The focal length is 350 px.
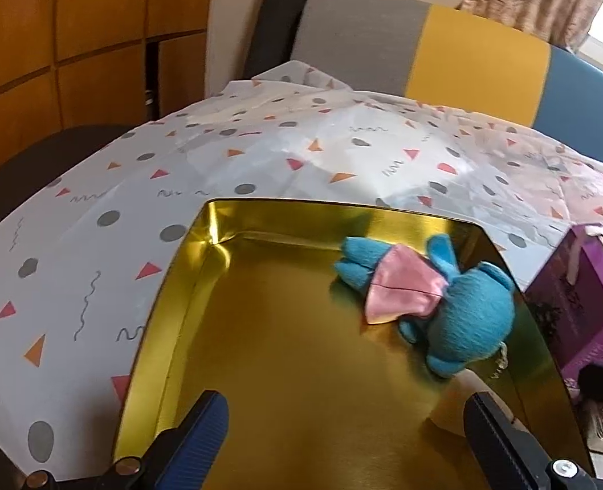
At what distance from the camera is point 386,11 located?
0.873 m

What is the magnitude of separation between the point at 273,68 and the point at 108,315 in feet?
3.252

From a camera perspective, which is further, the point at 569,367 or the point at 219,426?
the point at 569,367

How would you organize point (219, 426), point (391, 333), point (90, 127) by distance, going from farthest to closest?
point (90, 127) > point (391, 333) > point (219, 426)

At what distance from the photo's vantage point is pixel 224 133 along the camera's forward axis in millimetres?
581

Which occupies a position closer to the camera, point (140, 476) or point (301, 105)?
point (140, 476)

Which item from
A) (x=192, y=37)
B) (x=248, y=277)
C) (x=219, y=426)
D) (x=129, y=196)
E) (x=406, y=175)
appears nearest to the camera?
(x=219, y=426)

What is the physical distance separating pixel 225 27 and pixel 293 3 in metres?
0.427

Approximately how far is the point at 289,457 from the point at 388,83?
1.001 m

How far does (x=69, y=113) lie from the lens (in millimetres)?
811

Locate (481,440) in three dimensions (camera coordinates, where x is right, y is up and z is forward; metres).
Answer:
(0.048, -0.052, 0.074)

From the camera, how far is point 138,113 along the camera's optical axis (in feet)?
3.635

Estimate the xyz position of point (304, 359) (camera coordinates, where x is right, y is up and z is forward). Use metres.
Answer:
(0.001, -0.084, 0.249)

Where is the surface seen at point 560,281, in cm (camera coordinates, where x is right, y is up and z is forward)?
(20.5, -2.2, 22.4)

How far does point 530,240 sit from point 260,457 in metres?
0.459

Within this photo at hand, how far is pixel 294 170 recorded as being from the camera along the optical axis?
0.489 metres

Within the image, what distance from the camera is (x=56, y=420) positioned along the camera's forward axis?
18.9cm

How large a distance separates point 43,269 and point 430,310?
15.59 inches

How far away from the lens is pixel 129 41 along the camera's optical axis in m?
0.921

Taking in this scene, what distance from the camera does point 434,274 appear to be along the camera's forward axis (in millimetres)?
256

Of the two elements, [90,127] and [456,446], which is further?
[90,127]

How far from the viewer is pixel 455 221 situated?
0.333 meters

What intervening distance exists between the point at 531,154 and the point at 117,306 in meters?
0.908
